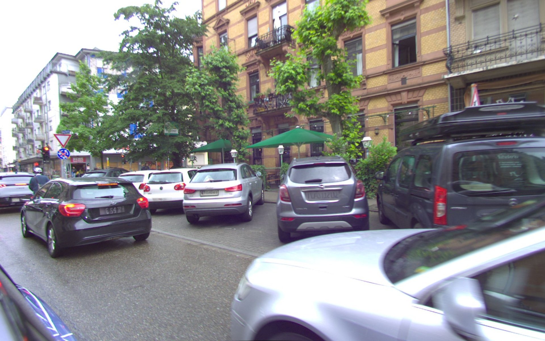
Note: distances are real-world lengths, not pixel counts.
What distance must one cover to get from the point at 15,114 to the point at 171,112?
62839 millimetres

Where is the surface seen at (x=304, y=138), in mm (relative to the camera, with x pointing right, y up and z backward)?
(1697, 1427, -13284)

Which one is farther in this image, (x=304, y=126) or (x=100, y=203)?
(x=304, y=126)

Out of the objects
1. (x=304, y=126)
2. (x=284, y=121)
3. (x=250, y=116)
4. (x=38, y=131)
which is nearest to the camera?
(x=304, y=126)

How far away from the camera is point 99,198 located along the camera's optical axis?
17.0 feet

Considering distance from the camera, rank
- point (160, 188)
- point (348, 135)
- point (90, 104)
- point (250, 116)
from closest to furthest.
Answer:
point (160, 188), point (348, 135), point (250, 116), point (90, 104)

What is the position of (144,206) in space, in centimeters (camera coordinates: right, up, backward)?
(-264, -77, -603)

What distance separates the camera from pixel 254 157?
19665 millimetres

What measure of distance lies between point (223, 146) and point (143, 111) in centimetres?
528

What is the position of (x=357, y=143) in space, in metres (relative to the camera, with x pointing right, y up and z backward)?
(3.65, 1.06, -11.60)

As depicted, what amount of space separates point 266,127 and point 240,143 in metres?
3.22

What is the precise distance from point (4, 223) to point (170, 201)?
5461mm

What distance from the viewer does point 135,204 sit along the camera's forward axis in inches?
219

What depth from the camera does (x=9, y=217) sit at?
10.8 meters

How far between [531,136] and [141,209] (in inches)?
252

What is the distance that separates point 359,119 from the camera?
1317cm

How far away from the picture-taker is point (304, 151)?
651 inches

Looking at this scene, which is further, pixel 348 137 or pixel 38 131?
pixel 38 131

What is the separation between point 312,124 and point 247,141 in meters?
3.93

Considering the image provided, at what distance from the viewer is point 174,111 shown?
19235 mm

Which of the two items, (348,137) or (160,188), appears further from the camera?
(348,137)

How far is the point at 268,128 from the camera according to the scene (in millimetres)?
18239

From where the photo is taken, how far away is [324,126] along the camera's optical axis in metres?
15.5
